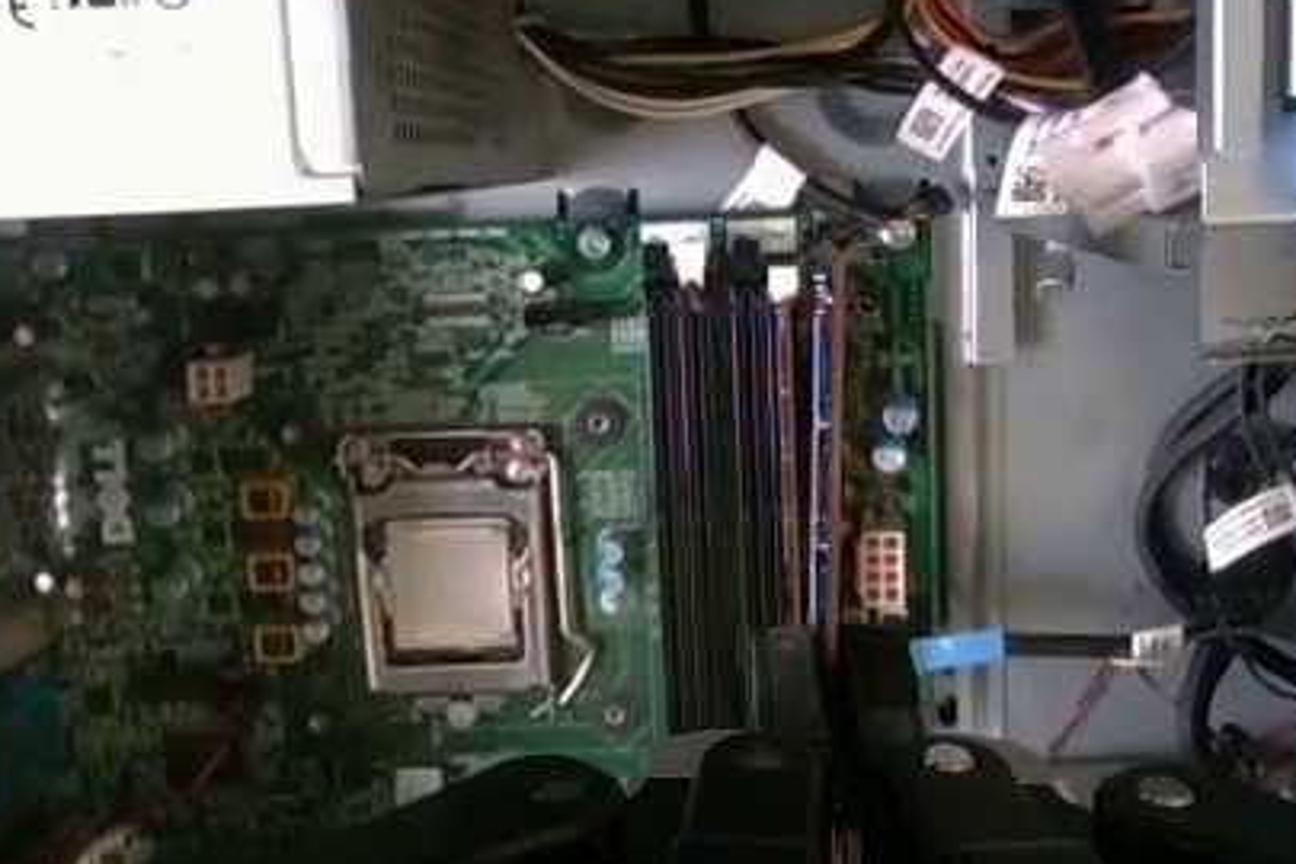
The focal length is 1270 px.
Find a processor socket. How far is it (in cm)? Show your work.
Location: (462, 574)
Edges: (448, 434), (478, 692)
Size in the image = √((478 - 448)² + (692 - 434)²) = 260 px
Real size ≈ 6.5 cm
Depth = focal length · real size / size in the image = 1270 · 6.5 / 260 = 31.8 cm
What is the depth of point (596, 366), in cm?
30.7
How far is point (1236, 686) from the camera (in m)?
0.312
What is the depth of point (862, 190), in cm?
31.0
